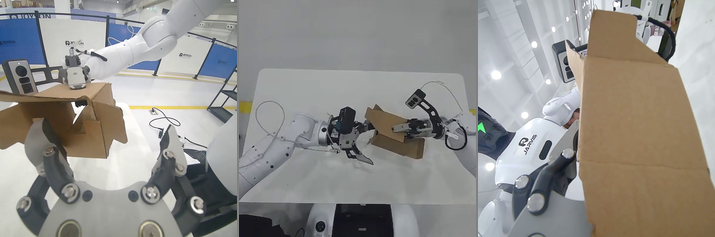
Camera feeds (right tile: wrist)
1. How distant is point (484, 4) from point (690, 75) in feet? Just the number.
18.0
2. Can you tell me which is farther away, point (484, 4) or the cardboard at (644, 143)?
point (484, 4)
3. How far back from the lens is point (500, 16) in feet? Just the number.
10.8
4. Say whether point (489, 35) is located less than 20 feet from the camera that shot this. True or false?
True
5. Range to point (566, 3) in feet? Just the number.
17.6
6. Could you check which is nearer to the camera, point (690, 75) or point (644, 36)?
point (644, 36)
